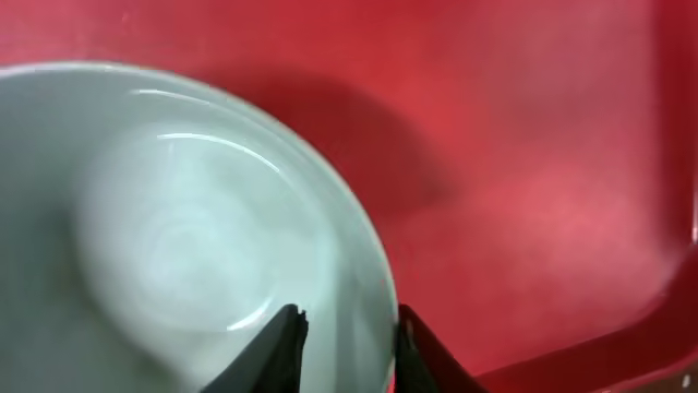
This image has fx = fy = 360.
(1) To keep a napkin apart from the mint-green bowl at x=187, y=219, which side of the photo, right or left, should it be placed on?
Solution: right
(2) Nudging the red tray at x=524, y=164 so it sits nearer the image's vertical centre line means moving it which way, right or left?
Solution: left
